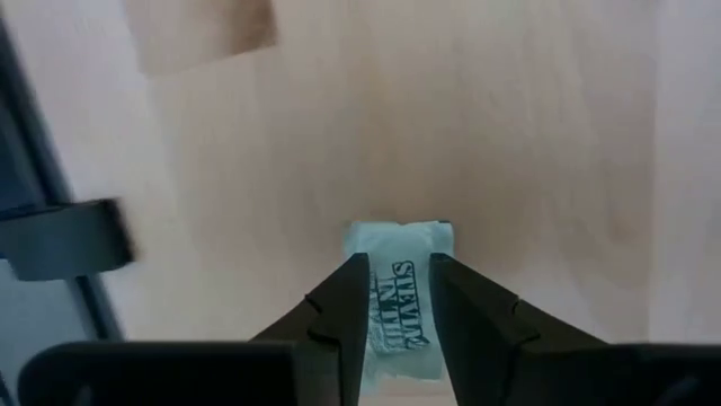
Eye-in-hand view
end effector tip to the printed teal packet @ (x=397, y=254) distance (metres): 0.005
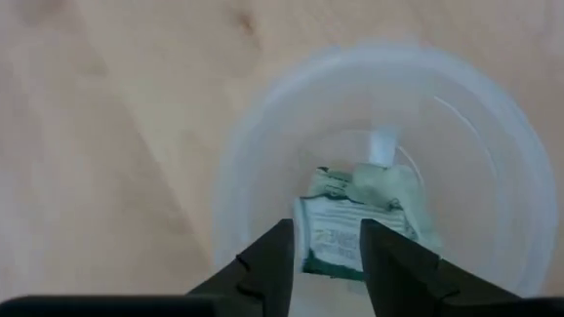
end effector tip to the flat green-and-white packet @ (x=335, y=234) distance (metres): 0.018
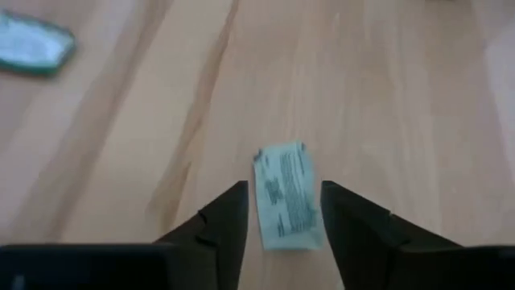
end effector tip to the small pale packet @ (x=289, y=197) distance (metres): 0.030
